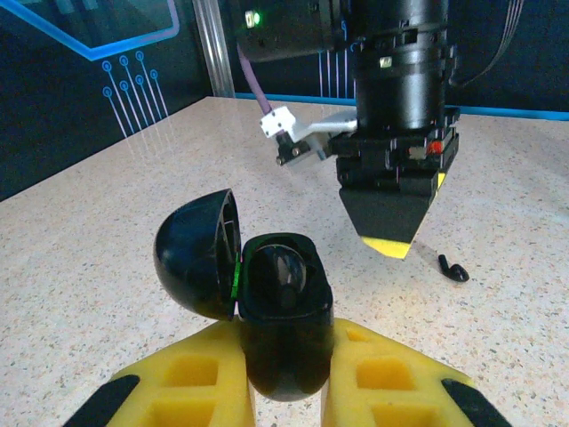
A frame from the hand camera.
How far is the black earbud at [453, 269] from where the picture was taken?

28.7 cm.

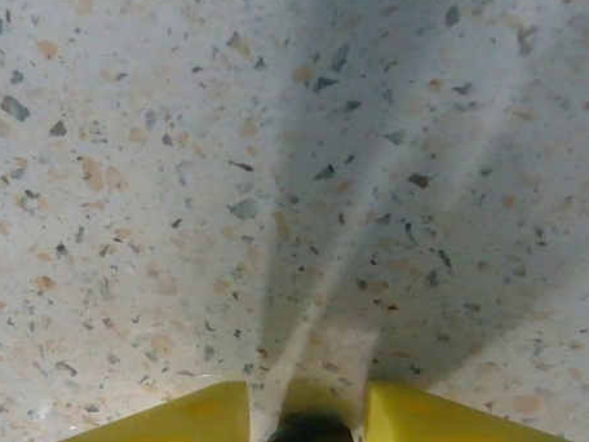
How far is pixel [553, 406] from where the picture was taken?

8.6 cm.

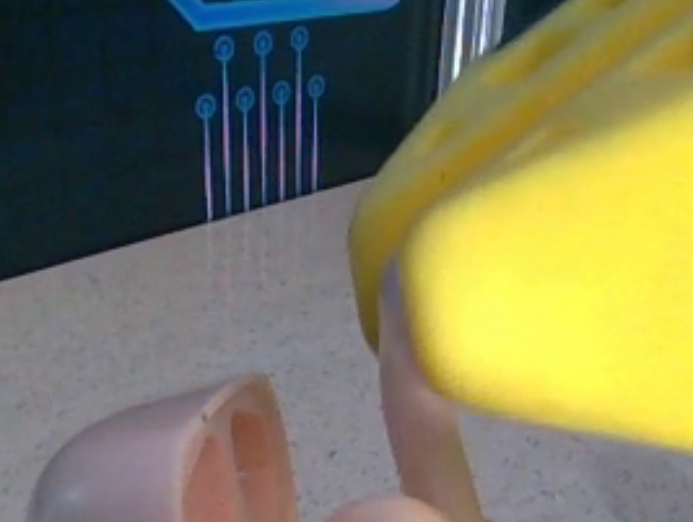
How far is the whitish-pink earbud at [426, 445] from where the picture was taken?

7.8 cm.

